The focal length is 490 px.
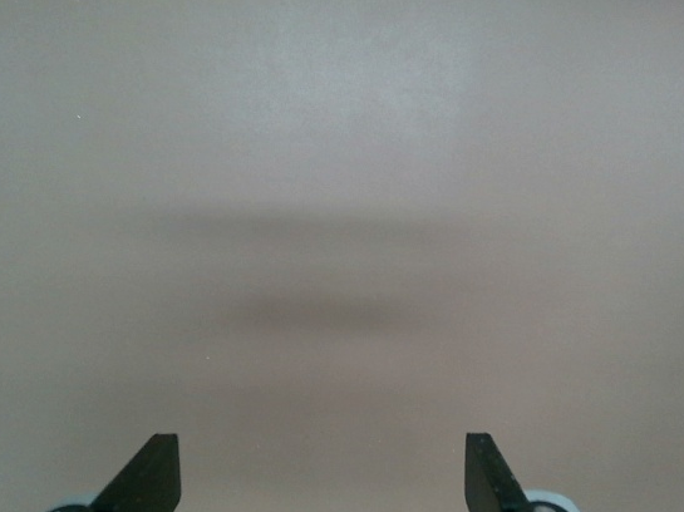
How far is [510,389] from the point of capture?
56.5 centimetres

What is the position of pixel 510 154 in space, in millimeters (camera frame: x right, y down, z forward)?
(174, -104, 498)

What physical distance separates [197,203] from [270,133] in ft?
0.347

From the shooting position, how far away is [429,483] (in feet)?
1.958

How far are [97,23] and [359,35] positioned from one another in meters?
0.248

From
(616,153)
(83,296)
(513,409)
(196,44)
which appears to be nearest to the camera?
(196,44)

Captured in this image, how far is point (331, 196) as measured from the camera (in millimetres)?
508

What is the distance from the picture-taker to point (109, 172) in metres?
0.500

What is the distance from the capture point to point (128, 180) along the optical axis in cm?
50.2

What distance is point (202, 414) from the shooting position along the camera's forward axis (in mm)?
570

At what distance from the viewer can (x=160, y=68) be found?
473 millimetres

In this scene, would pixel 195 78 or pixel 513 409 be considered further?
pixel 513 409

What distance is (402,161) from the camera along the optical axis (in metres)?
0.499

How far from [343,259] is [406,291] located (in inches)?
3.10

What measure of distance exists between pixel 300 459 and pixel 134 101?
44.1 cm

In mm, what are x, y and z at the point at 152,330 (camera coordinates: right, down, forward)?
(-211, 83, 546)

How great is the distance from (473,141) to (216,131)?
0.260m

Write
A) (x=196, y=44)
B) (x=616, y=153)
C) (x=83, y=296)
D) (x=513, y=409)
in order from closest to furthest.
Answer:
1. (x=196, y=44)
2. (x=616, y=153)
3. (x=83, y=296)
4. (x=513, y=409)

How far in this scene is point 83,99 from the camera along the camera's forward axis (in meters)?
0.480

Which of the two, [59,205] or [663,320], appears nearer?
[59,205]

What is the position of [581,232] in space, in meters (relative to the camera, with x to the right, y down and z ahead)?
(0.261, -0.025, 0.521)

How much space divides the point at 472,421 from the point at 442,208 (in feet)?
0.853

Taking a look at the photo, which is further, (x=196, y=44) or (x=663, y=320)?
(x=663, y=320)
